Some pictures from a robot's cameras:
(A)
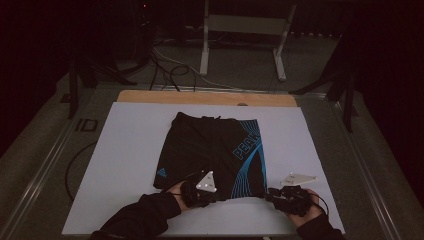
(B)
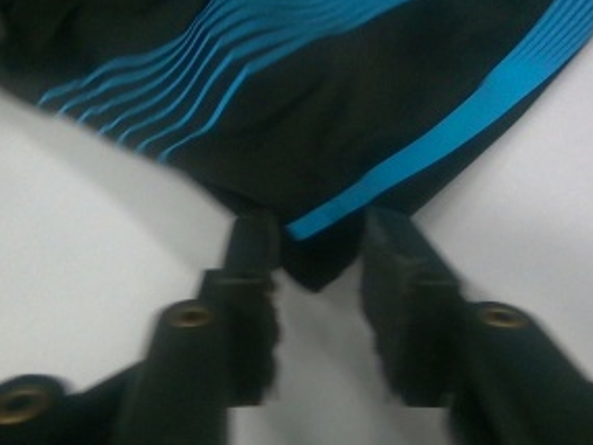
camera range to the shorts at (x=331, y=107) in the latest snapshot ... 153 mm.
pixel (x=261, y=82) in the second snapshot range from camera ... 162 mm.
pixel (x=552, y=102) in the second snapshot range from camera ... 151 mm.
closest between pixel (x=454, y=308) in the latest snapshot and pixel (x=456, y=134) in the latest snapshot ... Pixel (x=454, y=308) in the latest snapshot.
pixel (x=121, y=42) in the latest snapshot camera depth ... 177 mm.
